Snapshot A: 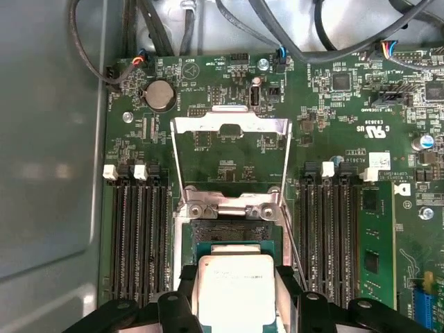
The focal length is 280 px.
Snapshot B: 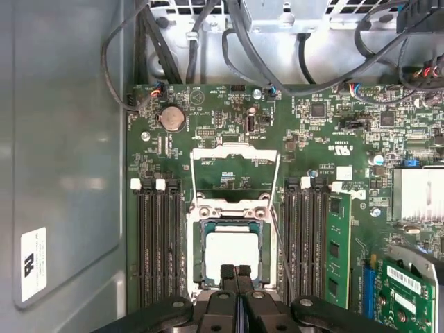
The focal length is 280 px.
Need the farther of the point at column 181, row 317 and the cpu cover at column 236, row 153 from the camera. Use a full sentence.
In terms of distance to the camera, between the point at column 181, row 317 and the cpu cover at column 236, row 153 the larger belongs to the cpu cover at column 236, row 153.
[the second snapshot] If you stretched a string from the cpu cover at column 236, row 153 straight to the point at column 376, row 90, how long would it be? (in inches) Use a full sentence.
The direct distance between the cpu cover at column 236, row 153 and the point at column 376, row 90 works out to 5.1 in.
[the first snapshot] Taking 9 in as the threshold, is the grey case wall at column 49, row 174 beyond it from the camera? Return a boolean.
False
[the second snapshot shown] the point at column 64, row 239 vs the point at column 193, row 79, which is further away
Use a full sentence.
Of the point at column 64, row 239 and the point at column 193, row 79, the one farther from the camera is the point at column 193, row 79.
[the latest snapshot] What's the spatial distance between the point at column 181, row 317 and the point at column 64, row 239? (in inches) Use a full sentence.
The actual distance between the point at column 181, row 317 and the point at column 64, row 239 is close to 3.5 in.
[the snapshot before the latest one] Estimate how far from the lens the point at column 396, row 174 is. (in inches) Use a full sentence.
The distance between the camera and the point at column 396, row 174 comes out to 6.8 in.
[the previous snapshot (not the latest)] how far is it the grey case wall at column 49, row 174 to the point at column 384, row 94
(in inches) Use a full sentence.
Measured in 3D, the distance from the grey case wall at column 49, row 174 to the point at column 384, row 94 is 7.9 in.
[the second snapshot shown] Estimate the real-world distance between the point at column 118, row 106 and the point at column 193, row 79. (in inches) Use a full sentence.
The point at column 118, row 106 and the point at column 193, row 79 sit about 2.8 in from each other.
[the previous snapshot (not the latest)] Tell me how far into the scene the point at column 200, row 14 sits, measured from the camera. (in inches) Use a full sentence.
In camera coordinates, the point at column 200, row 14 has a depth of 8.3 in.
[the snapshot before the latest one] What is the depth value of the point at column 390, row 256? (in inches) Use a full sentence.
The depth at the point at column 390, row 256 is 5.5 in.
